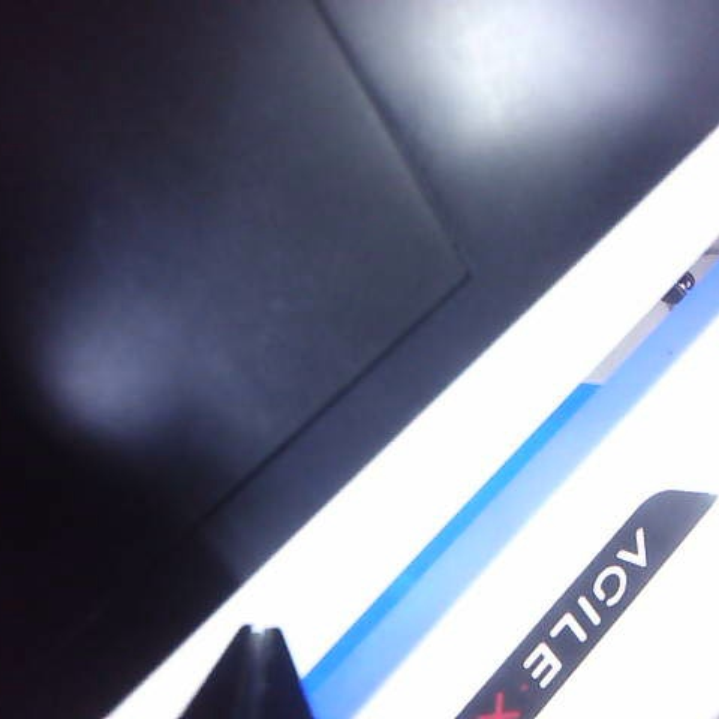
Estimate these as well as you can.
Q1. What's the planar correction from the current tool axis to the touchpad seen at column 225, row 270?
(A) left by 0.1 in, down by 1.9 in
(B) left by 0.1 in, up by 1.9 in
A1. B

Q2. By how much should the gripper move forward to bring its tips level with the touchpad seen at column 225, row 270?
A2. 0.6 in

